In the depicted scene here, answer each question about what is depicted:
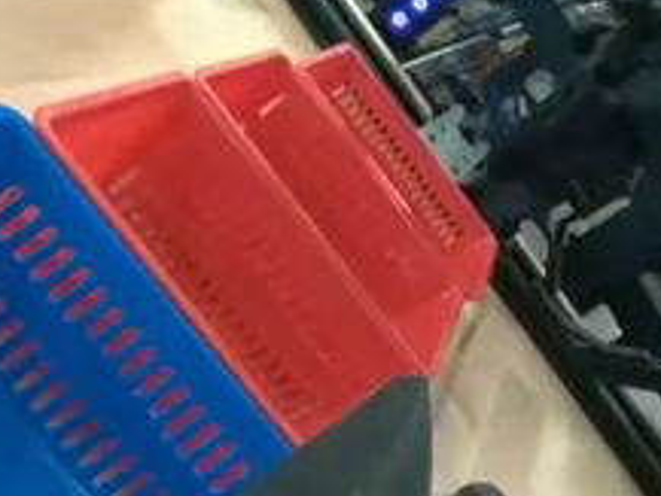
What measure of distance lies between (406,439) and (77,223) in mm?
244

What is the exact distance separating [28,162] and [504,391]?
57.1cm

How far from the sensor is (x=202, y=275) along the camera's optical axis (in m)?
0.46

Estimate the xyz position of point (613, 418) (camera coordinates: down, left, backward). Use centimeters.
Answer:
(17.7, -29.5, -99.2)

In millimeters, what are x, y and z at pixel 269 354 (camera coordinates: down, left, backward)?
(48, 25, -458)

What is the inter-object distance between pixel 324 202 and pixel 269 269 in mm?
134

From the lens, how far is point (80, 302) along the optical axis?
1.065 ft

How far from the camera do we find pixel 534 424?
2.723 feet

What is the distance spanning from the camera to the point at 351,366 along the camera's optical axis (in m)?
0.45

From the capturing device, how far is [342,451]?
86 millimetres

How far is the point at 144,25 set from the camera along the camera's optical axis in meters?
0.62

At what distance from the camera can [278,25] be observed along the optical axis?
2.832 feet

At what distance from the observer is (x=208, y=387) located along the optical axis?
12.53 inches

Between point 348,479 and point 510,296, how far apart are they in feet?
3.07

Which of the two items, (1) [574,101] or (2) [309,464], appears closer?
(2) [309,464]

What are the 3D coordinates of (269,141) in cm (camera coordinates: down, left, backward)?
(-6.1, 3.2, -57.6)

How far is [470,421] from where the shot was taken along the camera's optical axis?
27.78 inches

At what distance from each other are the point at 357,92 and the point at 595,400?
461mm

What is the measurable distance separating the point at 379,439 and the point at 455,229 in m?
0.62

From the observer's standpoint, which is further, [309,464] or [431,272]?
[431,272]
